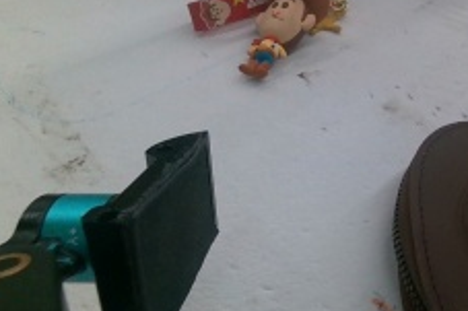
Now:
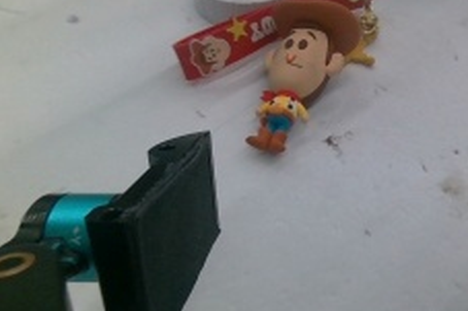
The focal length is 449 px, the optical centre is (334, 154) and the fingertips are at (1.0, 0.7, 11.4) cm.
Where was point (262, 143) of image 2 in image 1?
[250, 69]
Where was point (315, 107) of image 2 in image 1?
[293, 54]
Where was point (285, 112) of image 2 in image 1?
[269, 49]
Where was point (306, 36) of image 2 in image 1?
[288, 0]
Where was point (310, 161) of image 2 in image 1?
[285, 87]
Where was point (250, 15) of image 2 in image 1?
out of view
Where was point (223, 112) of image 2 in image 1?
[222, 54]
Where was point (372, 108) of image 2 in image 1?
[336, 58]
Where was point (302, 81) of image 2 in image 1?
[282, 30]
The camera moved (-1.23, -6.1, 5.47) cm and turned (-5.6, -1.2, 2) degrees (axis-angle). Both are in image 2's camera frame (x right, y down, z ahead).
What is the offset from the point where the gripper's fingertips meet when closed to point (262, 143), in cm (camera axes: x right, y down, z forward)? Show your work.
In image 1: (250, 69)
Lens distortion: small
Corrected for the turn = (250, 69) rotated by (5.6, 1.2, -2) degrees = (254, 26)
Disparity in y = 26 − 143 = -117 px
Pixels from centre = 26 − 154 = -128 px
Depth = (focal length × move down − pixels from centre × move ahead) ÷ disparity = (449 × (-6.1) − (-128) × 5.47) ÷ (-117) = (-2738.9 − (-700.16)) ÷ (-117) = -2038.74 ÷ (-117) = 17.4 cm
Right of the camera = (x − centre x) × depth ÷ focal length = (262 − 334) × 17.4 ÷ 449 = -2.8 cm
Down from the camera = (y − centre y) × depth ÷ focal length = (143 − 154) × 17.4 ÷ 449 = -0.4 cm
From the fingertips = (right, down, depth) − fingertips = (-2.8, -0.4, 17.4) − (1.0, 0.7, 11.4) = (-3.8, -1.1, 6.0) cm
Between the fingers? no
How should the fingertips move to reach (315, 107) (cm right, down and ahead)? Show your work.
In image 1: (293, 54)
Lens distortion: small
Corrected for the turn = (293, 54) rotated by (5.6, 1.2, -2) degrees = (297, 8)
Disparity in y = 8 − 107 = -99 px
Pixels from centre = 8 − 154 = -146 px
Depth = (focal length × move down − pixels from centre × move ahead) ÷ disparity = (449 × (-6.1) − (-146) × 5.47) ÷ (-99) = (-2738.9 − (-798.62)) ÷ (-99) = -1940.28 ÷ (-99) = 19.6 cm
Right of the camera = (x − centre x) × depth ÷ focal length = (315 − 334) × 19.6 ÷ 449 = -0.8 cm
Down from the camera = (y − centre y) × depth ÷ focal length = (107 − 154) × 19.6 ÷ 449 = -2.1 cm
From the fingertips = (right, down, depth) − fingertips = (-0.8, -2.1, 19.6) − (1.0, 0.7, 11.4) = (-1.8, -2.8, 8.2) cm
Between the fingers? no
